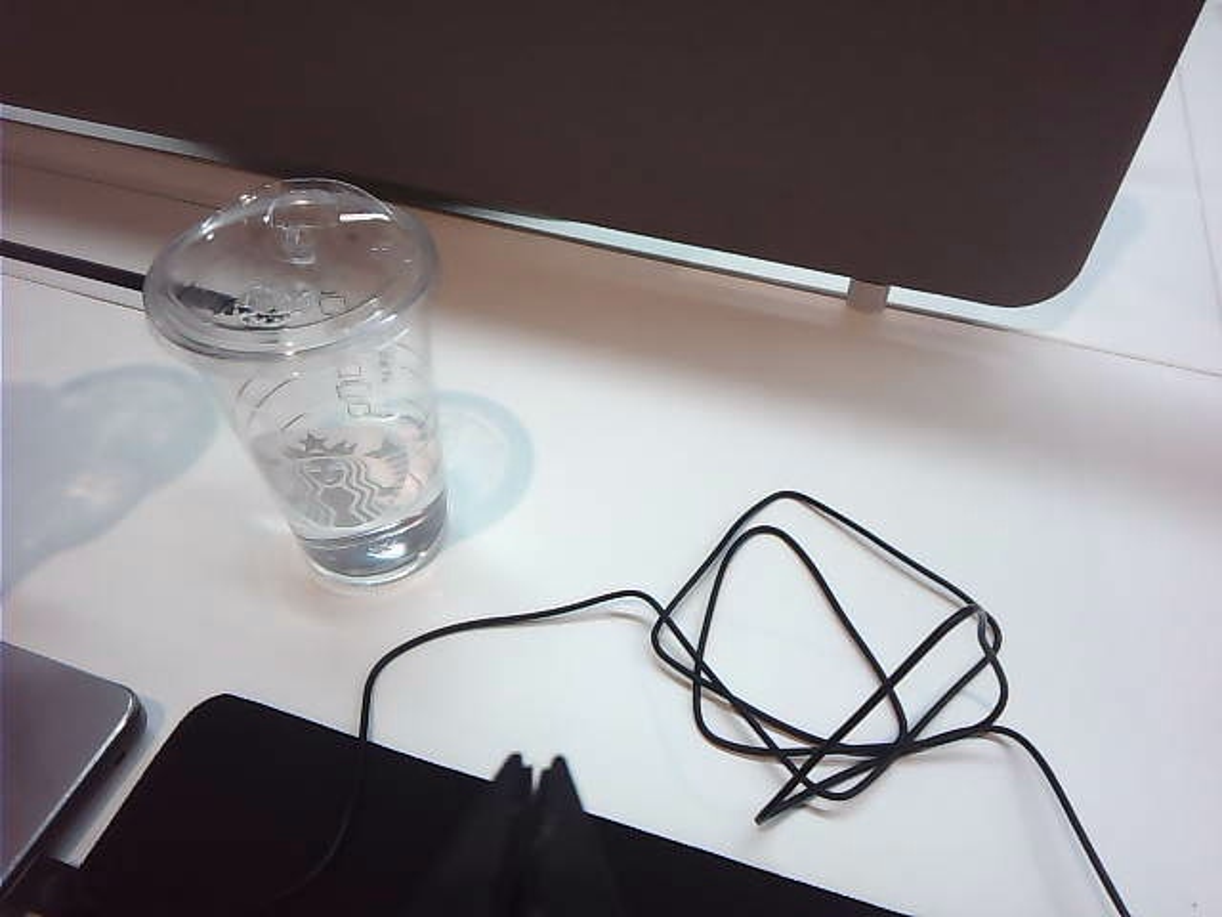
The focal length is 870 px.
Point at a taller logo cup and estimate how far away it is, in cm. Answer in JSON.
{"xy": [325, 383], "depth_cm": 28.7}
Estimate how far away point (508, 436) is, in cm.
44.3
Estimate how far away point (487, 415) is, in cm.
45.4
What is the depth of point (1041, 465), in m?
0.432
